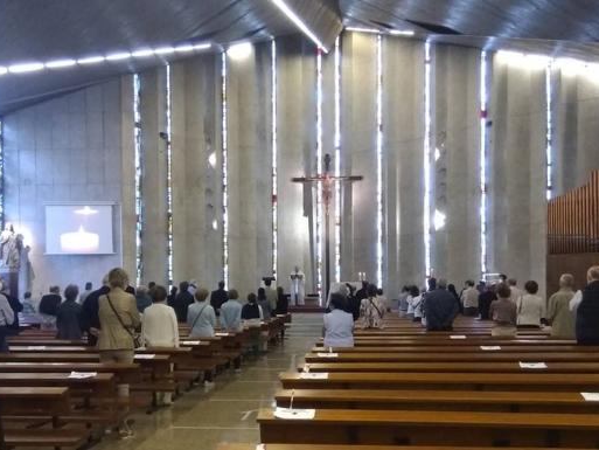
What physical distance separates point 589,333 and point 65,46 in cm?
1033

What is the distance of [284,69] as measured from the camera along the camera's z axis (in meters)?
22.8

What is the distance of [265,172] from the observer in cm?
2268

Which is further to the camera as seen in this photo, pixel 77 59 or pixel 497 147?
pixel 497 147

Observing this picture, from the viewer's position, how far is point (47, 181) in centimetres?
1801

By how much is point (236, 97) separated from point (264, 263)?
5156 millimetres

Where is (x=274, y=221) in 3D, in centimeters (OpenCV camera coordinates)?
(-78, -11, 2272)

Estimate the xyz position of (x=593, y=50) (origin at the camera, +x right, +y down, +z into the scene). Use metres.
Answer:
(5.52, -3.26, 13.70)

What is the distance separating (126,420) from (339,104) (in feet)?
58.0

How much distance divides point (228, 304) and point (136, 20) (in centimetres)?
613

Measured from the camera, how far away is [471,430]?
358 centimetres

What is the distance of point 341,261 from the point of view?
74.9 ft

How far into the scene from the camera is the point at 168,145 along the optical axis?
19848 millimetres

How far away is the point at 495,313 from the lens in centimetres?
841

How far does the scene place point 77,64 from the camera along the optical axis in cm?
1503

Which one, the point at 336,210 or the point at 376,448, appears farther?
the point at 336,210

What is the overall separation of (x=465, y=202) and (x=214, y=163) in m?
7.29

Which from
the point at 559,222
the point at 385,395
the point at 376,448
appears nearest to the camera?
the point at 376,448

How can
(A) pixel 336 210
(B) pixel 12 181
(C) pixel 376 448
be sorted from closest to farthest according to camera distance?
(C) pixel 376 448 < (B) pixel 12 181 < (A) pixel 336 210

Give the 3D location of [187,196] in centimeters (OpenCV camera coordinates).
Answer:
(-320, -80, 2047)

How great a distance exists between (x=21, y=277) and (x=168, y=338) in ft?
35.8

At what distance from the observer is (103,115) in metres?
18.1

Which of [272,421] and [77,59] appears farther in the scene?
[77,59]
